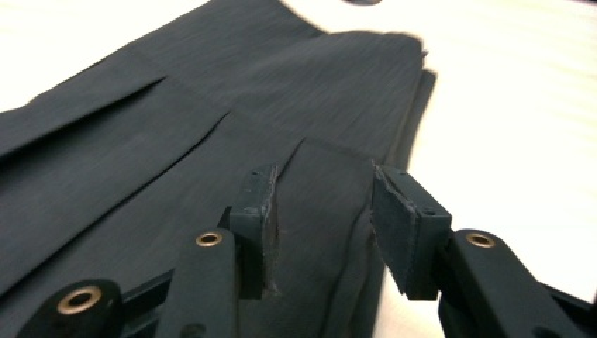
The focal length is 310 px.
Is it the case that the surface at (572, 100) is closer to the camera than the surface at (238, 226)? No.
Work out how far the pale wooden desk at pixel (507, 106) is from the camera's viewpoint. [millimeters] 224 millimetres.
